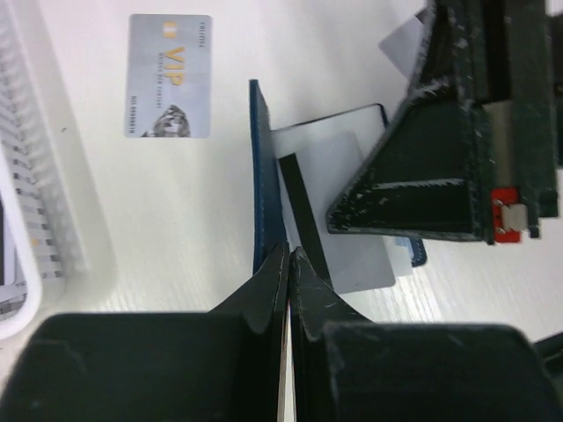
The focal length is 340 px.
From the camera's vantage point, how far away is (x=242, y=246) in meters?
0.21

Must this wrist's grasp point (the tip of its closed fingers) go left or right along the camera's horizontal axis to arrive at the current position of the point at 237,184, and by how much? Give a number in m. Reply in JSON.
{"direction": "left", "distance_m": 0.031}

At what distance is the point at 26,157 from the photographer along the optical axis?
20.8 centimetres

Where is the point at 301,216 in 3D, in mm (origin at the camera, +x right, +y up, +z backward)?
(9, -3, -196)

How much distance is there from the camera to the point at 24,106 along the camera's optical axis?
0.707 ft

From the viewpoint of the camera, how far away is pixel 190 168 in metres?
0.22

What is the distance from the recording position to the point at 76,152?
0.703 ft

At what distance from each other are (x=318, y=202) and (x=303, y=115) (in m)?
0.07

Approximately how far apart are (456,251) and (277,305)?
174 mm

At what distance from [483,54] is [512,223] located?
59 mm

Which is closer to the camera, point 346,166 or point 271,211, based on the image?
point 271,211

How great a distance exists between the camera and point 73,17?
0.22 m

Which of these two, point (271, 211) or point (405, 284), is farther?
point (405, 284)

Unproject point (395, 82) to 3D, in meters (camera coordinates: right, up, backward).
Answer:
(0.073, 0.087, -0.229)

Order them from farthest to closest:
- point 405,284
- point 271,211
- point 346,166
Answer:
point 405,284, point 346,166, point 271,211

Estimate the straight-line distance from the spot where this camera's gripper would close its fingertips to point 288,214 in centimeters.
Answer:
5.2

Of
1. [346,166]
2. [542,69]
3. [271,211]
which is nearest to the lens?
[542,69]

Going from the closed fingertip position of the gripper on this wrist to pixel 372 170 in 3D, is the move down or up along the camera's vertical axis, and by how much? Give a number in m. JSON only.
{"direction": "up", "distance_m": 0.039}

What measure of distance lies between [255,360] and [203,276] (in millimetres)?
171

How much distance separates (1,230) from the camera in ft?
0.64

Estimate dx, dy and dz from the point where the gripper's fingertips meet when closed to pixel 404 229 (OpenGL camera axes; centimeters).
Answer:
(5.4, 1.1, -0.9)

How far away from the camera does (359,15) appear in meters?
0.23

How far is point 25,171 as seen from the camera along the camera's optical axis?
0.20 meters

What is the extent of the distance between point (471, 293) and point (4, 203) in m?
0.27

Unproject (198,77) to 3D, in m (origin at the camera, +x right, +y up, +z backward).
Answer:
(-0.057, 0.087, -0.223)

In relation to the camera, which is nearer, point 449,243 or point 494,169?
point 494,169

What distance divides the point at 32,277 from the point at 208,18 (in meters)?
0.19
